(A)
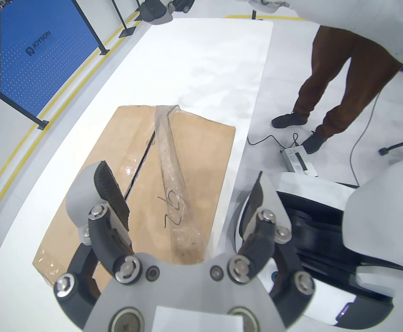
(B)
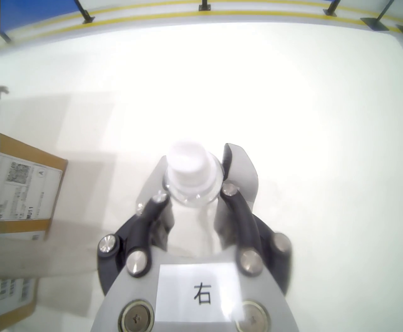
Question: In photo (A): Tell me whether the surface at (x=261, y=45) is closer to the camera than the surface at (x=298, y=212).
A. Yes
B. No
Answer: A

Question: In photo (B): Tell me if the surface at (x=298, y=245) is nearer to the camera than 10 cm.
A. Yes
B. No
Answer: B

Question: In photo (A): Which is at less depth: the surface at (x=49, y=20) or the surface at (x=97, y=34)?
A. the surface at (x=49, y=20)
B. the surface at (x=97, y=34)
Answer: A

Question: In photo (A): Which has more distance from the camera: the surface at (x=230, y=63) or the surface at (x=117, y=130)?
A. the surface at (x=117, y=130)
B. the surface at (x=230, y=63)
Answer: B

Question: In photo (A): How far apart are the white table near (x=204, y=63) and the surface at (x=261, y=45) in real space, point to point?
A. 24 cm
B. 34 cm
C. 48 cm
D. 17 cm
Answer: A

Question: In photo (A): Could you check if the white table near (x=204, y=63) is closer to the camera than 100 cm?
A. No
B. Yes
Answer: B

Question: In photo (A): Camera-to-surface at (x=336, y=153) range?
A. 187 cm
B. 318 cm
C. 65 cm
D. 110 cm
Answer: D

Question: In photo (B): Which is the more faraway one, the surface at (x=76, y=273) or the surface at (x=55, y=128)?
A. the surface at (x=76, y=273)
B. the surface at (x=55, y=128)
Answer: B

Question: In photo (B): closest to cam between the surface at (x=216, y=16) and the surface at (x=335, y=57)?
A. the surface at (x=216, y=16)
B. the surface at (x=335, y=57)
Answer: B

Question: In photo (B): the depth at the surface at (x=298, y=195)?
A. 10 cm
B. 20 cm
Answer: B

